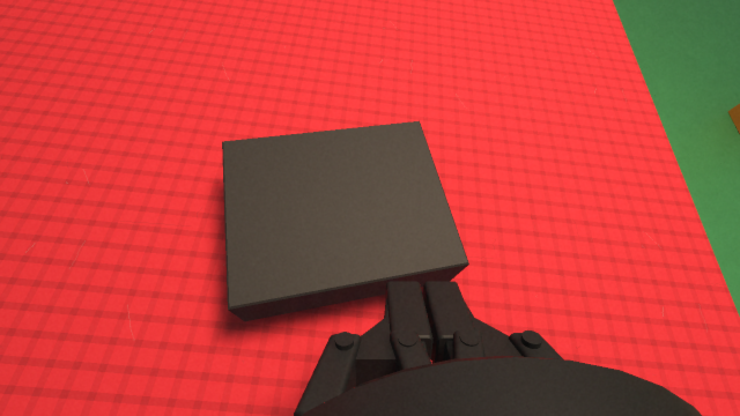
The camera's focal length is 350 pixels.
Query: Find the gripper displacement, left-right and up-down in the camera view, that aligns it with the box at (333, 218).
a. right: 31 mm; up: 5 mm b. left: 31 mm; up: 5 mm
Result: b. left: 31 mm; up: 5 mm
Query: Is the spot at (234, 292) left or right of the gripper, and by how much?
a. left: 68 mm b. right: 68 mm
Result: a. left: 68 mm
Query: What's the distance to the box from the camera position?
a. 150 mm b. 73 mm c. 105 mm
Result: a. 150 mm
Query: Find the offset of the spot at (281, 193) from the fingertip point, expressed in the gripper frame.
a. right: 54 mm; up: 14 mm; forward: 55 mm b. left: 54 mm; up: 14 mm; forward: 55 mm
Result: b. left: 54 mm; up: 14 mm; forward: 55 mm
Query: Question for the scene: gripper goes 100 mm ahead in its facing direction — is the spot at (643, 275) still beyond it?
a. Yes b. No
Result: b. No
